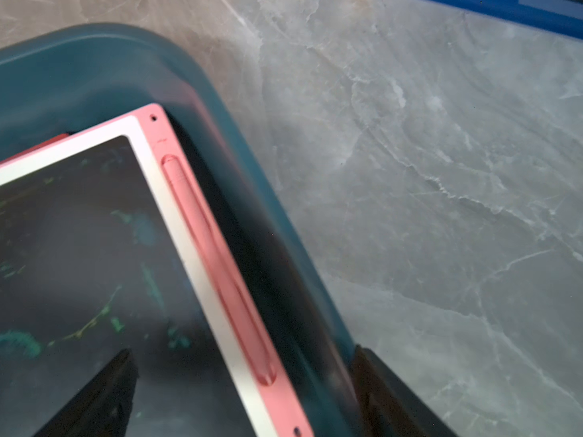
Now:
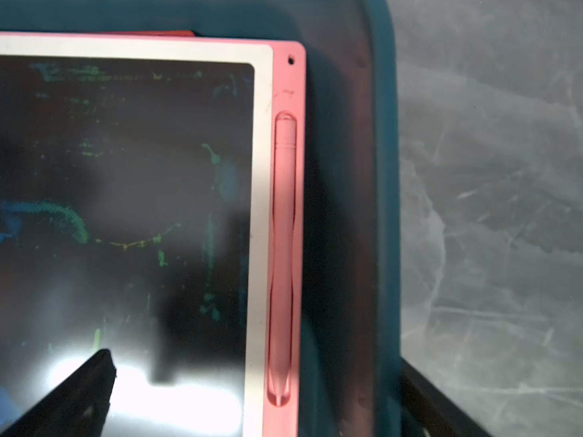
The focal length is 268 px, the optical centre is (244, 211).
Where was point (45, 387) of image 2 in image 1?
out of view
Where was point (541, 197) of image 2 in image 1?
[470, 413]
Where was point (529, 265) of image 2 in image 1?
out of view
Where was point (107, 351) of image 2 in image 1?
moved
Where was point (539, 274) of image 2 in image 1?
out of view
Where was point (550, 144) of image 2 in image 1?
[471, 357]
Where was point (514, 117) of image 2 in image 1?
[437, 331]
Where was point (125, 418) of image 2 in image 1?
out of view
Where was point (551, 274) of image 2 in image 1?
out of view
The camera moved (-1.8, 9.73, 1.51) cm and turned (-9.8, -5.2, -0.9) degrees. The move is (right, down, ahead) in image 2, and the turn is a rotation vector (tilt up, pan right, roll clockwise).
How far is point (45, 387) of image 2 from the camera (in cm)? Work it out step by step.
In image 1: out of view, so can't triangulate
Estimated depth ≈ 11.8 cm
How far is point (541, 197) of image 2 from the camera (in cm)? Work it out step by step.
In image 1: (470, 413)
Lens distortion: small, but non-square pixels can throw off triangulation
Estimated depth ≈ 15.5 cm
